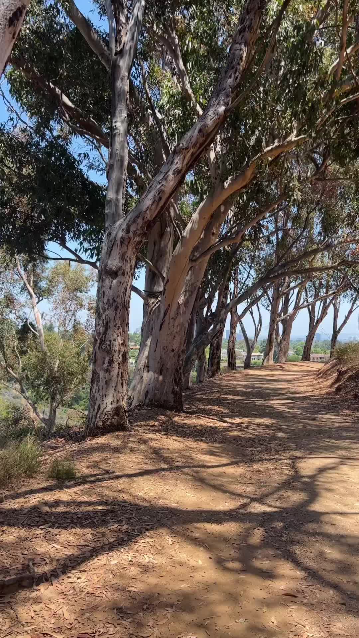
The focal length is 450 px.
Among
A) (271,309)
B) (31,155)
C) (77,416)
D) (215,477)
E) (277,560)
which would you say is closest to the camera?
(277,560)

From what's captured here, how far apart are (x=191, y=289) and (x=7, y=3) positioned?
17.9ft

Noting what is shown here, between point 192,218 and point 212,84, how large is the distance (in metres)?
3.08

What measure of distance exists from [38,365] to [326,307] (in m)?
15.2

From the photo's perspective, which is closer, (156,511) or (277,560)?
(277,560)

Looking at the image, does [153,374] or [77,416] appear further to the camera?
[77,416]

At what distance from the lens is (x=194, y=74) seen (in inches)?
315

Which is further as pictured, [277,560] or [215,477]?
[215,477]

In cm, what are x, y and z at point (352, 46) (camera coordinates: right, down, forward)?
(265, -419, 697)

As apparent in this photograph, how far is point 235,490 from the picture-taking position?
3.94 m

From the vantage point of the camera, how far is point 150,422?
247 inches

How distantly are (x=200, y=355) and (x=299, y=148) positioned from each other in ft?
22.1

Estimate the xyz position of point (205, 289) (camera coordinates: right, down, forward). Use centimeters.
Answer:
(75, -83, 1284)

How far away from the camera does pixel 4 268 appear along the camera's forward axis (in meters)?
17.5

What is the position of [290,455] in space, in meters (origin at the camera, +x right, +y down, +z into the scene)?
(1.29, 1.59, 5.29)

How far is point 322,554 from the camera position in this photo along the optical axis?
2822mm

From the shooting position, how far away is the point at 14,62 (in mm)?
7449

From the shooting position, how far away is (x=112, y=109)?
18.8ft

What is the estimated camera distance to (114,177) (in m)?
5.66

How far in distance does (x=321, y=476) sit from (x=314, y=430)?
2496 mm

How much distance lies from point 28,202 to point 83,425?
4.72 m

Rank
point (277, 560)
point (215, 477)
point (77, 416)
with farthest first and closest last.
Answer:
1. point (77, 416)
2. point (215, 477)
3. point (277, 560)

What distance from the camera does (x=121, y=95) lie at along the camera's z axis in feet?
18.8
